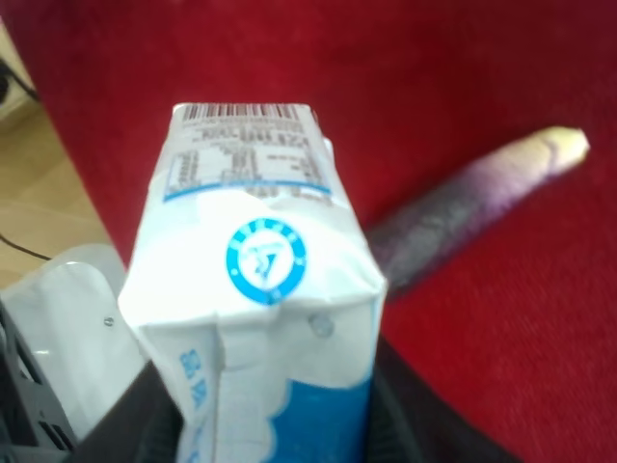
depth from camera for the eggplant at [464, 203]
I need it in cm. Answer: It's about 32cm away.
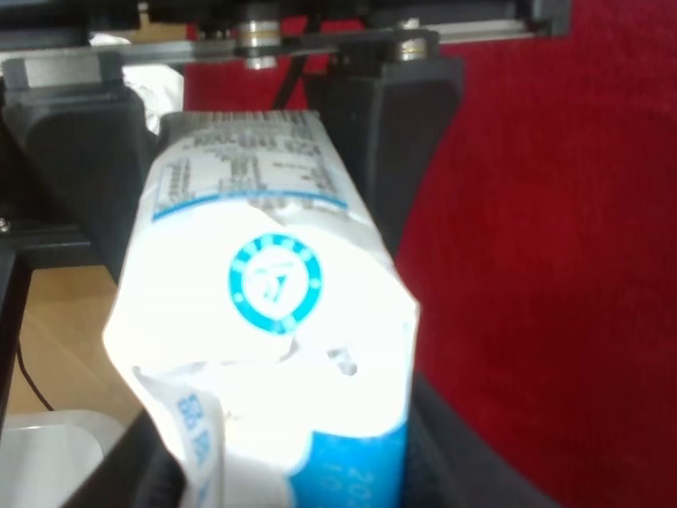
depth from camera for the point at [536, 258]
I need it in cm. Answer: It's about 45cm away.
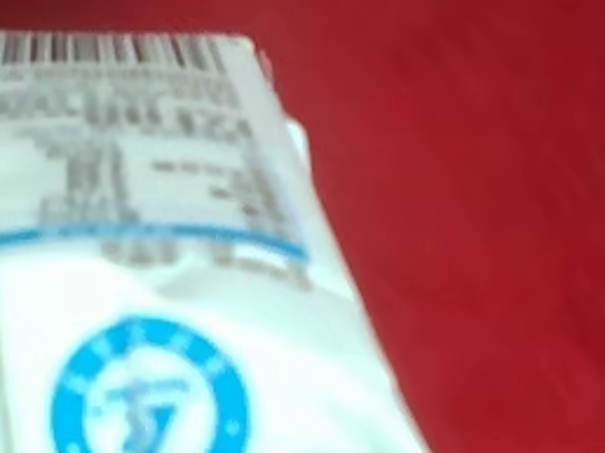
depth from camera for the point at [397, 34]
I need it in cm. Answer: It's about 33cm away.
